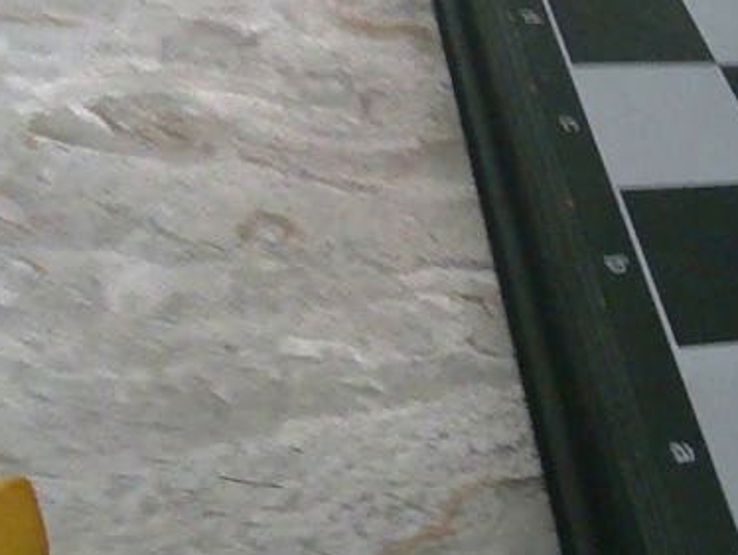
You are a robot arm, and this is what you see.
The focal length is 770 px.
Prompt: I want to know how far point column 425, row 518 is from the camera.
A: 280 millimetres B: 98 millimetres C: 166 millimetres
Response: C: 166 millimetres

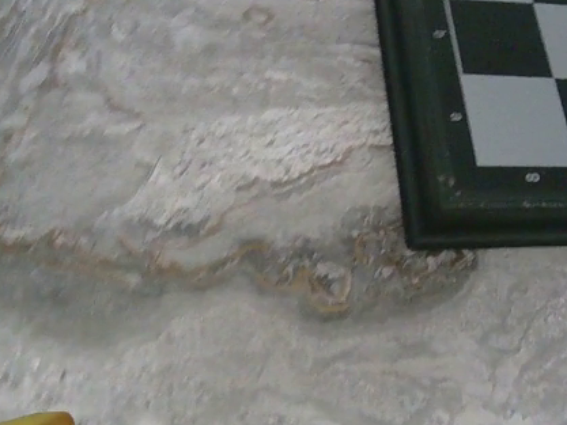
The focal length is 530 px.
Prompt: I want to know how far point column 552, row 185 is from the camera.
A: 189 millimetres B: 1957 millimetres C: 412 millimetres D: 898 millimetres
Response: A: 189 millimetres

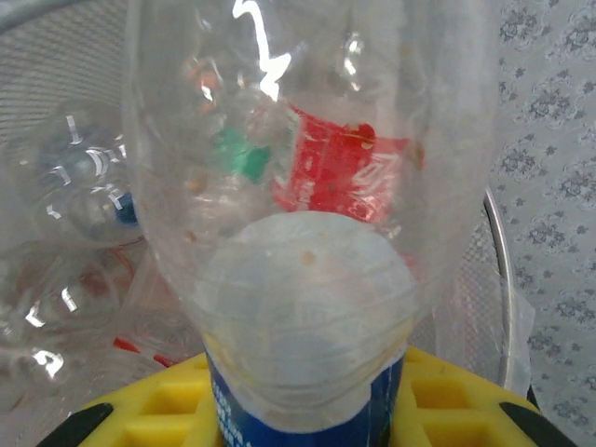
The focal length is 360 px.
Prompt: I want to know how far point column 567, row 373 is from the camera.
A: 274 millimetres B: 561 millimetres
Response: B: 561 millimetres

